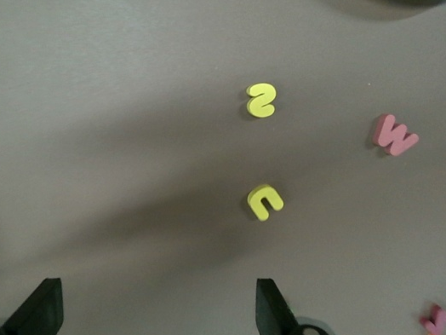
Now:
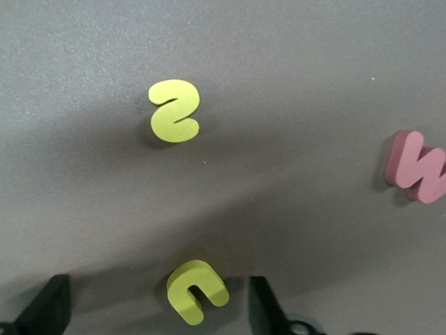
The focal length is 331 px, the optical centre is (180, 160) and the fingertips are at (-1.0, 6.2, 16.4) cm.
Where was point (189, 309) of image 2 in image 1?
[261, 211]
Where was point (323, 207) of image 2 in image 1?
[337, 157]
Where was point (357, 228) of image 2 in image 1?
[355, 169]
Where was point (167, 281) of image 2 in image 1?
[249, 194]
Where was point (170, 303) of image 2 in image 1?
[251, 207]
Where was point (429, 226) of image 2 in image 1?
[395, 169]
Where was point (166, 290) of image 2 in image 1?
[248, 200]
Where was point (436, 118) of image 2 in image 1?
[403, 107]
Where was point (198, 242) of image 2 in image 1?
[267, 174]
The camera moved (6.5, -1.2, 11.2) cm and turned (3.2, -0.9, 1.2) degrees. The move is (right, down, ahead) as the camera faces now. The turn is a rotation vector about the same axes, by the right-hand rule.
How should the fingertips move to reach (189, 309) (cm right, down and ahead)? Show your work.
Same point in image 1: (261, 211)
Lens distortion: small
Without the rotation = (261, 211) rotated by (-3.2, 0.9, -1.2) degrees = (269, 229)
Shift in x = 269 - 189 = 80 px
Pixels from centre = 269 - 180 = 89 px
Depth = (focal length · move right - pixels from centre · move ahead) / shift = (331 · 6.5 - 89 · 11.2) / 80 = (2151.5 - 996.8) / 80 = 1154.7 / 80 = 14.4 cm
Right of the camera = (x - centre x) · depth / focal length = (189 - 180) · 14.4 / 331 = 0.4 cm
Down from the camera = (y - centre y) · depth / focal length = (309 - 160) · 14.4 / 331 = 6.5 cm
Offset = (right, down, depth) - fingertips = (0.4, 6.5, 14.4) - (-1.0, 6.2, 16.4) = (1.4, 0.3, -2.0) cm
Between the fingers? yes
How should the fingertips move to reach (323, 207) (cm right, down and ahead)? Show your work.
Same point in image 1: (337, 157)
Lens distortion: small
Without the rotation = (337, 157) rotated by (-3.2, 0.9, -1.2) degrees = (344, 172)
Shift in y = 172 - 207 = -35 px
Pixels from centre = 172 - 160 = 12 px
Depth = (focal length · move down - pixels from centre · move ahead) / shift = (331 · (-1.2) - 12 · 11.2) / (-35) = (-397.2 - 134.4) / (-35) = -531.6 / (-35) = 15.2 cm
Right of the camera = (x - centre x) · depth / focal length = (323 - 180) · 15.2 / 331 = 6.6 cm
Down from the camera = (y - centre y) · depth / focal length = (207 - 160) · 15.2 / 331 = 2.2 cm
Offset = (right, down, depth) - fingertips = (6.6, 2.2, 15.2) - (-1.0, 6.2, 16.4) = (7.6, -4.0, -1.2) cm
Between the fingers? no
